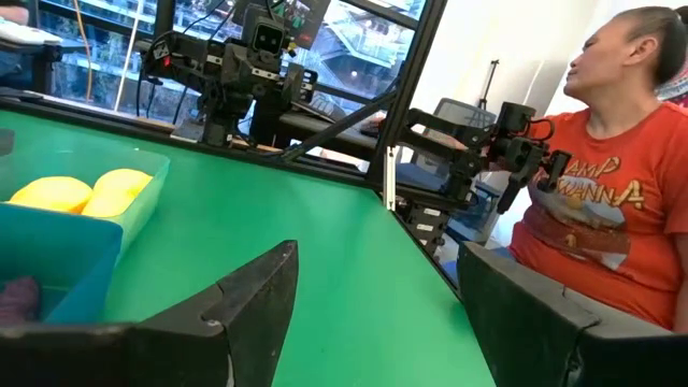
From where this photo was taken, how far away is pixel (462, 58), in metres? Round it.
3.22 metres
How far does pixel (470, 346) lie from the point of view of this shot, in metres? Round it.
0.38 metres
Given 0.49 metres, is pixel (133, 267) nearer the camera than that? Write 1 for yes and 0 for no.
1
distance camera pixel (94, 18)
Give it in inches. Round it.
104 inches
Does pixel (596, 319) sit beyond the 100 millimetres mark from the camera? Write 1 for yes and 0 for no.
0
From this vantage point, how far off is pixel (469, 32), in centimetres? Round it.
314 centimetres
